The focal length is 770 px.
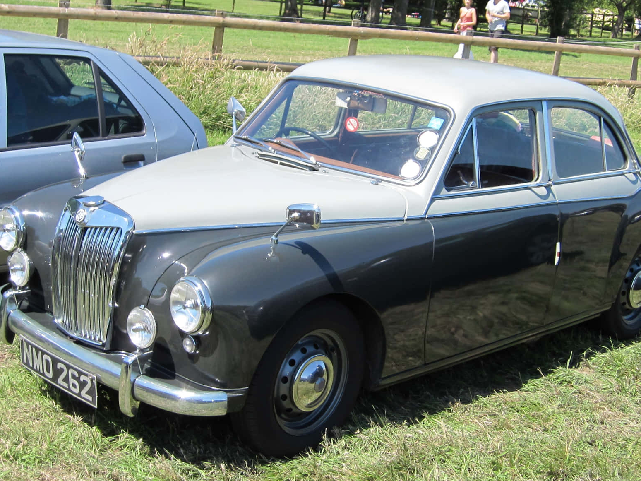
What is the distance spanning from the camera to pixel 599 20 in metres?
63.3

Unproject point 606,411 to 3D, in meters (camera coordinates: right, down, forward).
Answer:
(1.54, 0.92, 4.12)

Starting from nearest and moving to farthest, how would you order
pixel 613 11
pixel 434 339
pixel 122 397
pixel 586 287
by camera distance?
pixel 122 397 → pixel 434 339 → pixel 586 287 → pixel 613 11

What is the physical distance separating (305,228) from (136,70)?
2.44 metres

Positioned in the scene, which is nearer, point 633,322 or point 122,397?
point 122,397

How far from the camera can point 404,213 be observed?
374cm

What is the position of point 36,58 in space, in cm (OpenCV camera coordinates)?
(-177, -113, 485)

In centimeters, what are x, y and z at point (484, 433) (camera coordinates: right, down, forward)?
(80, 94, 373)

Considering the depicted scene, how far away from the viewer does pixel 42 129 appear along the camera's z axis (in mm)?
4813

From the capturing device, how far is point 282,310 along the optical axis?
312 centimetres

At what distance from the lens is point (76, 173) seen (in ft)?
15.8

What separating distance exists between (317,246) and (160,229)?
0.68 meters

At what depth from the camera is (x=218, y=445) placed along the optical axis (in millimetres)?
3515

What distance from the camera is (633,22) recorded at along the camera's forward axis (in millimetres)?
61887

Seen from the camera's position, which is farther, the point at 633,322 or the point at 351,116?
the point at 633,322

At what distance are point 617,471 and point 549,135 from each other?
1.90 metres

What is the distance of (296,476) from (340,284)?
83cm

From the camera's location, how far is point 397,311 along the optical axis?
359 centimetres

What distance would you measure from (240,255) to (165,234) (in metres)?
0.41

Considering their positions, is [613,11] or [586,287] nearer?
[586,287]

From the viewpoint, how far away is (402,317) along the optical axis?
3.63 meters

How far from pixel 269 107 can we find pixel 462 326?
69.9 inches

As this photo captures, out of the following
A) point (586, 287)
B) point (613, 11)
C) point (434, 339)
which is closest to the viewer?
point (434, 339)
